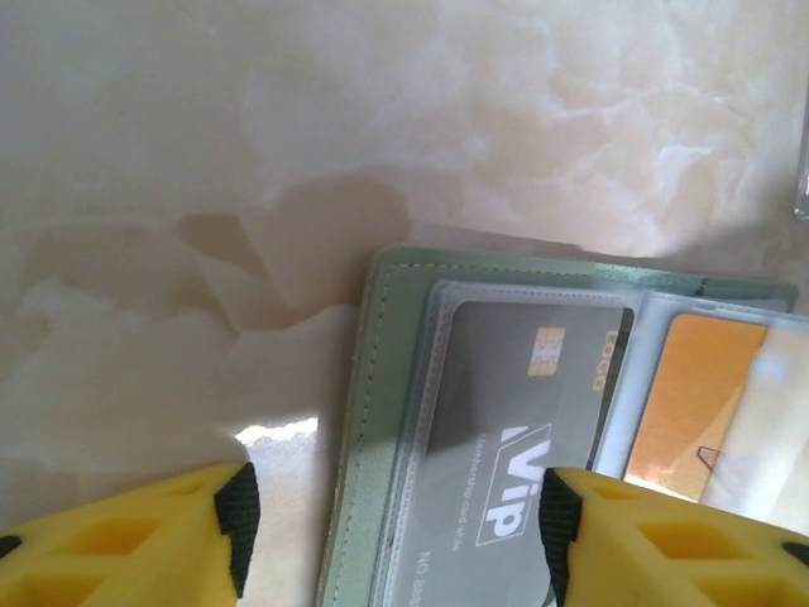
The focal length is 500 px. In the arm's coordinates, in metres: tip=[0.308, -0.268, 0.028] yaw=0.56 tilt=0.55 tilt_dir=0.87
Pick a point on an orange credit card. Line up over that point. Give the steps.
Orange credit card: at (709, 353)
Spot straight below the gripper: (388, 476)
Error right in the image ≈ 0.085 m
Error up in the image ≈ 0.014 m
Image right, in the arm's axes = (cos(yaw), sin(yaw)) = (cos(0.56), sin(0.56)) = (0.847, 0.531)
Image up, in the arm's axes = (-sin(yaw), cos(yaw)) = (-0.531, 0.847)
Move = error right × image right + error up × image up = 0.085 × (0.847, 0.531) + 0.014 × (-0.531, 0.847) = (0.065, 0.057) m
Target = tip + move = (0.308, -0.268) + (0.065, 0.057) = (0.373, -0.211) m
Length of the move = √(0.065² + 0.057²) = 0.086 m
Already lined up (within 0.02 m)? 0.086 ≥ 0.02, so no
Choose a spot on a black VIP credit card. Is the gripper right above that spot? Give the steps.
Black VIP credit card: at (529, 373)
Spot straight below the gripper: (388, 476)
Error right in the image ≈ 0.033 m
Error up in the image ≈ 0.016 m
Image right, in the arm's axes = (cos(yaw), sin(yaw)) = (cos(0.56), sin(0.56)) = (0.847, 0.531)
Image up, in the arm's axes = (-sin(yaw), cos(yaw)) = (-0.531, 0.847)
Move = error right × image right + error up × image up = 0.033 × (0.847, 0.531) + 0.016 × (-0.531, 0.847) = (0.019, 0.031) m
Target = tip + move = (0.308, -0.268) + (0.019, 0.031) = (0.327, -0.237) m
Length of the move = √(0.019² + 0.031²) = 0.036 m
Lined up (within 0.02 m)? 0.036 ≥ 0.02, so no
